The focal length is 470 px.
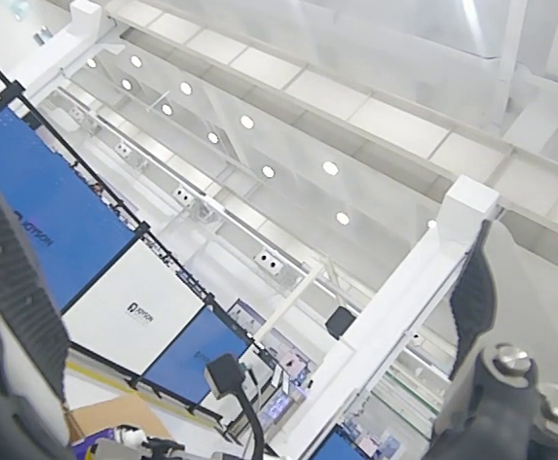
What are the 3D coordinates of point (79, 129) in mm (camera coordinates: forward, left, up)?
(11771, 5255, 2648)

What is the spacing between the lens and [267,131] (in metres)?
12.021

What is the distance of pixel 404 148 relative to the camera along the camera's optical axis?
9.555 m

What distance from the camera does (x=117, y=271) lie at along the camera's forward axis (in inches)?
143.16

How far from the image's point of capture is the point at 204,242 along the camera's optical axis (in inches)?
450.14

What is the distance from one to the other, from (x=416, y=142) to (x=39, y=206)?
815.9 cm

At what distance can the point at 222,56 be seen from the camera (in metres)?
11.150

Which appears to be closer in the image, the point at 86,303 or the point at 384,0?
the point at 86,303

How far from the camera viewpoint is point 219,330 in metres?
5.409

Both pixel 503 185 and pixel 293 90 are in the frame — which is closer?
pixel 503 185

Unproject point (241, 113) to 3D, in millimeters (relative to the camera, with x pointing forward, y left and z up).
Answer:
(12177, 982, 3106)

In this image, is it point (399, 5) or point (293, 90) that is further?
point (293, 90)

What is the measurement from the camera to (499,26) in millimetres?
7980

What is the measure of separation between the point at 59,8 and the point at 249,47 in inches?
228.22

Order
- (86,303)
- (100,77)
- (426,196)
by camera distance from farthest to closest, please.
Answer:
(100,77) > (426,196) > (86,303)

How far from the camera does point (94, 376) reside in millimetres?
3896

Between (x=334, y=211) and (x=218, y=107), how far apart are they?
4191mm

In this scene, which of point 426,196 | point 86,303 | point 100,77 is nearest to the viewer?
point 86,303

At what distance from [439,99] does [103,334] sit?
8290mm

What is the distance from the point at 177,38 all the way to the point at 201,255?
5.555 metres

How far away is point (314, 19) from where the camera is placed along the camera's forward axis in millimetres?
9789

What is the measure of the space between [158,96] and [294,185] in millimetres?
4576

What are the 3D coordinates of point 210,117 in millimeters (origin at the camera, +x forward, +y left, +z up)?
(12428, 1826, 3077)
